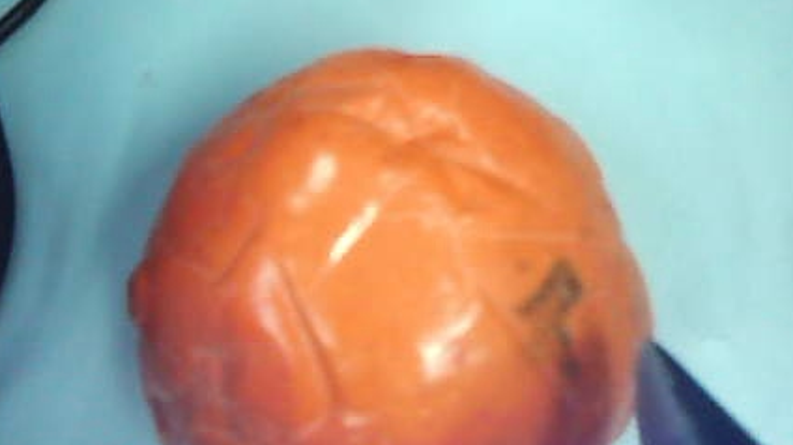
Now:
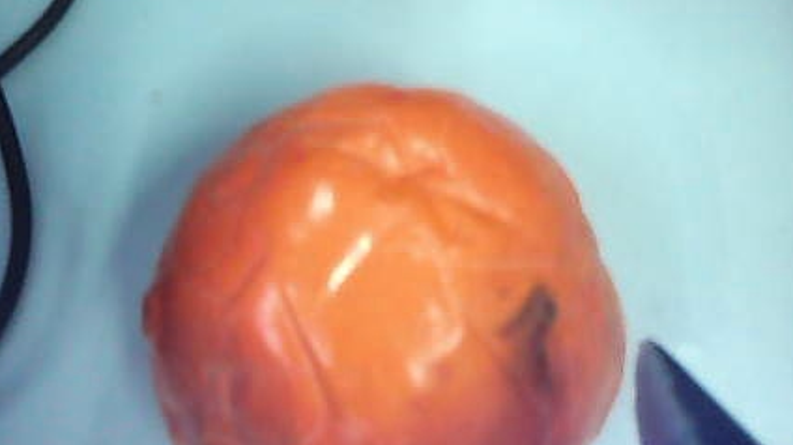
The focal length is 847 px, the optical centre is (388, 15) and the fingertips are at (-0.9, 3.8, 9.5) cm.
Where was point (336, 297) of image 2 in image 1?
[339, 270]
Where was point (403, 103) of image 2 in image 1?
[409, 67]
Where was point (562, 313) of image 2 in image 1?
[586, 291]
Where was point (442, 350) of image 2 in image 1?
[456, 327]
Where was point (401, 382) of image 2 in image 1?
[410, 363]
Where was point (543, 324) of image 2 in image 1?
[566, 302]
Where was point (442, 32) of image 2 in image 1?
[448, 10]
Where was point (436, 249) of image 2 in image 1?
[449, 218]
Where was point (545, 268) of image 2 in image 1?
[567, 242]
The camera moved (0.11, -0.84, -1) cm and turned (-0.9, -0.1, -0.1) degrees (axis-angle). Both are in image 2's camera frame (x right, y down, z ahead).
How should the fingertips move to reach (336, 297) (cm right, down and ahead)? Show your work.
In image 1: (339, 270)
Lens distortion: small
With the camera's turn undone = (339, 270) rotated by (0.9, 0.1, 0.1) degrees = (340, 255)
Parallax in y = 255 - 297 = -42 px
Pixels from centre = 255 - 15 = 240 px
Depth = (focal length * move down - pixels from centre * move ahead) / parallax = (847 * (-0.84) - 240 * (-1)) / (-42) = (-711.48 - (-240)) / (-42) = -471.48 / (-42) = 11.2 cm
Right of the camera = (x - centre x) * depth / focal length = (336 - 388) * 11.2 / 847 = -0.7 cm
Down from the camera = (y - centre y) * depth / focal length = (297 - 15) * 11.2 / 847 = 3.7 cm
Offset = (right, down, depth) - fingertips = (-0.7, 3.7, 11.2) - (-0.9, 3.8, 9.5) = (0.2, -0.1, 1.7) cm
Is that point where the fingertips would close? no
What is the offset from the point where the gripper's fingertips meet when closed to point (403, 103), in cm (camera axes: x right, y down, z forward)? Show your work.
In image 1: (409, 67)
Lens distortion: small
With the camera's turn undone = (409, 67) rotated by (0.9, 0.1, 0.1) degrees = (410, 54)
Parallax in y = 54 - 103 = -49 px
Pixels from centre = 54 - 15 = 39 px
Depth = (focal length * move down - pixels from centre * move ahead) / parallax = (847 * (-0.84) - 39 * (-1)) / (-49) = (-711.48 - (-39)) / (-49) = -672.48 / (-49) = 13.7 cm
Right of the camera = (x - centre x) * depth / focal length = (403 - 388) * 13.7 / 847 = 0.2 cm
Down from the camera = (y - centre y) * depth / focal length = (103 - 15) * 13.7 / 847 = 1.4 cm
Offset = (right, down, depth) - fingertips = (0.2, 1.4, 13.7) - (-0.9, 3.8, 9.5) = (1.1, -2.4, 4.2) cm
Is that point where the fingertips would close? no
